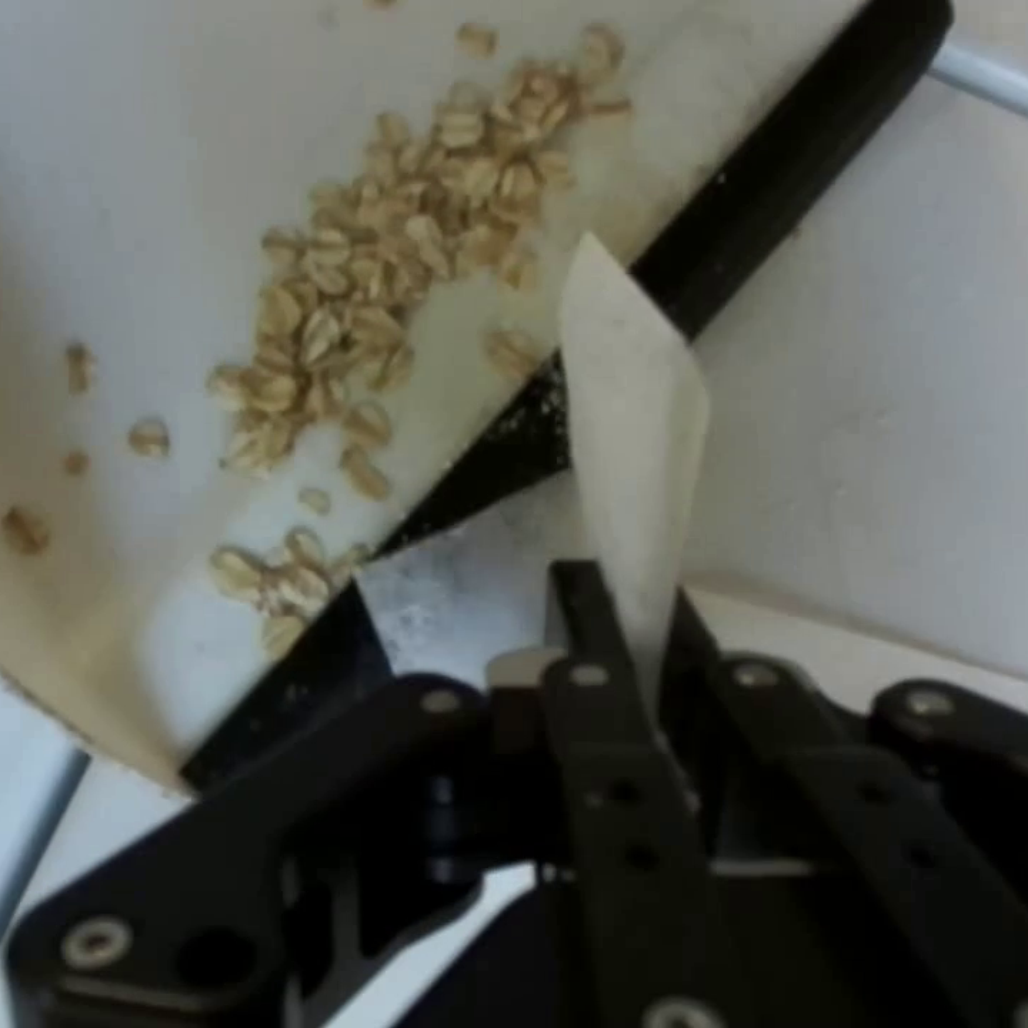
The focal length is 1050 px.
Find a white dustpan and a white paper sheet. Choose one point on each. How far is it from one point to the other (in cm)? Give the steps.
White dustpan: at (94, 159), depth: about 19.0 cm
White paper sheet: at (631, 416), depth: about 16.0 cm
Offset in the image plane: about 10.4 cm
Depth offset = 19.0 - 16.0 = 3.0 cm
Total distance = sqrt(offset in the image plane^2 + depth offset^2) = sqrt(10.4^2 + 3.0^2) = 10.8 cm
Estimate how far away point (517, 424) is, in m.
0.180
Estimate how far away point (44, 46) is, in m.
0.192
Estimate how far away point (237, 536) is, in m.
0.180
